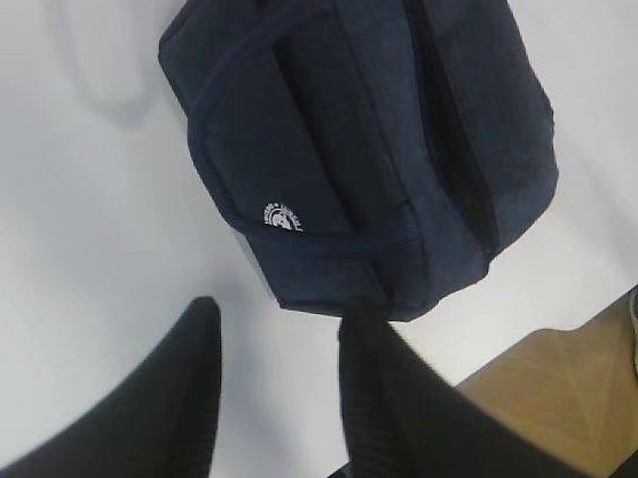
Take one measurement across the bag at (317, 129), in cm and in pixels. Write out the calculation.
True size ≈ 19.4 cm
Edges: (202, 179), (521, 44)
Size in pixels = sqrt((521 - 202)^2 + (179 - 44)^2) = 346 px
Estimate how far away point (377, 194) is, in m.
0.281
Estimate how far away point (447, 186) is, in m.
0.309
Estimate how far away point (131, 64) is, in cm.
40.7
